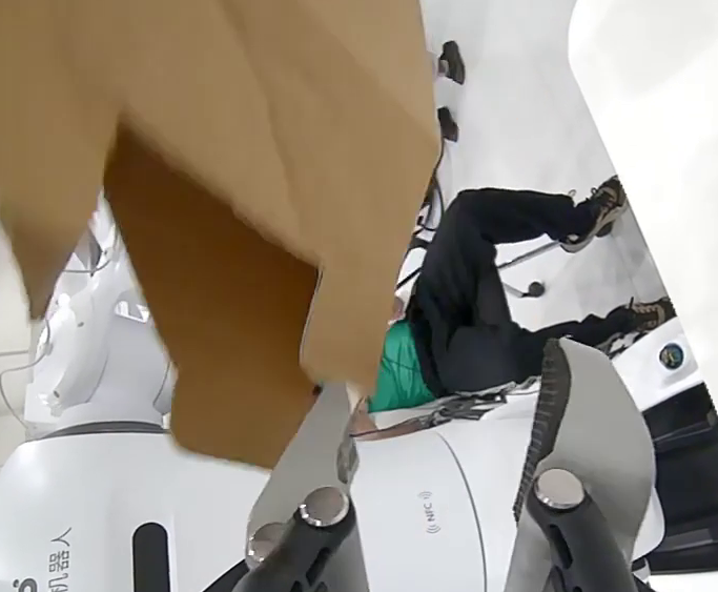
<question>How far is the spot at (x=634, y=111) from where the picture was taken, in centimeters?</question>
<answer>The depth of the spot at (x=634, y=111) is 44.8 cm.</answer>
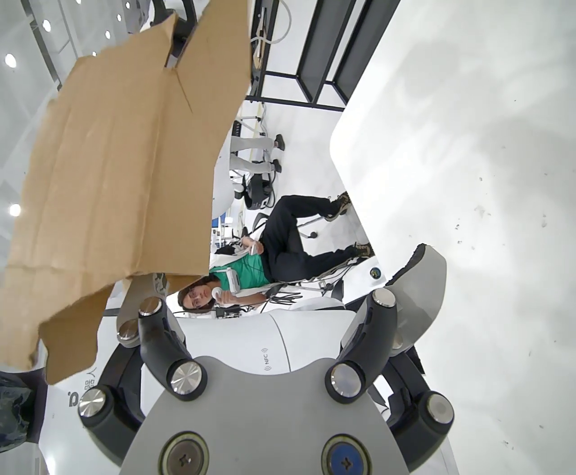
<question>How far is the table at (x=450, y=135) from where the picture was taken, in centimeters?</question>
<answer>The depth of the table at (x=450, y=135) is 27.6 cm.</answer>
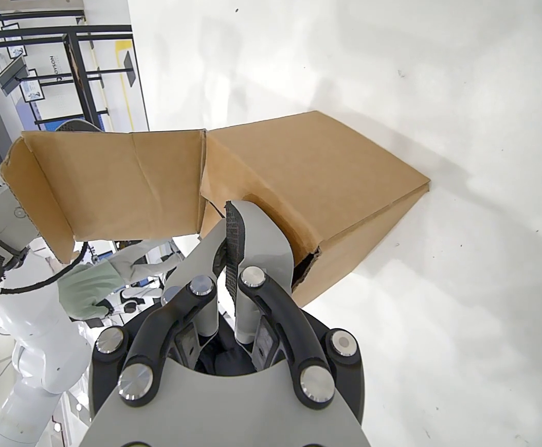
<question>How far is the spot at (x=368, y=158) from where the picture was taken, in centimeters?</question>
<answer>The depth of the spot at (x=368, y=158) is 12.2 cm.</answer>
